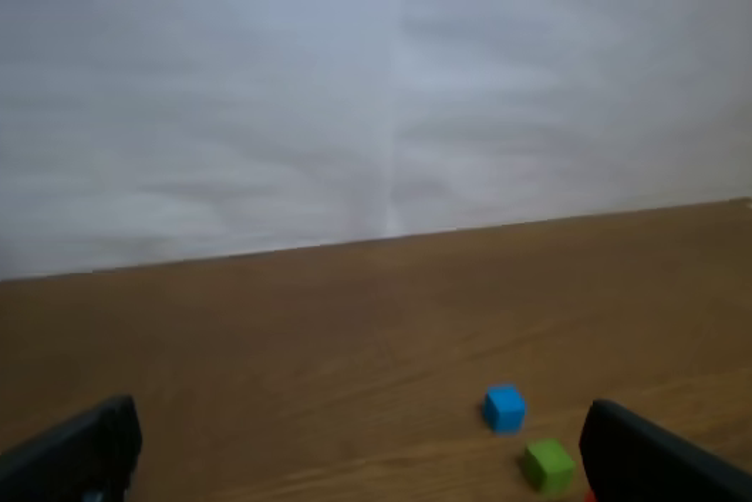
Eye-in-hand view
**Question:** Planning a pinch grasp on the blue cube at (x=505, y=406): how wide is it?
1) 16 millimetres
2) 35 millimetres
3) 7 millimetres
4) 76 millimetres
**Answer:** 2

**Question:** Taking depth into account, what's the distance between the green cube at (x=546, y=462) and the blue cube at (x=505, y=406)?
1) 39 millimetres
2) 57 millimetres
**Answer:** 2

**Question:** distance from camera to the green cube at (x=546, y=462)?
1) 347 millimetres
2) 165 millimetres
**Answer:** 1

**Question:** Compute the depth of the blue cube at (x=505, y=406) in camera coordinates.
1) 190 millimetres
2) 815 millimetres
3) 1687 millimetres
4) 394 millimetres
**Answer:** 4

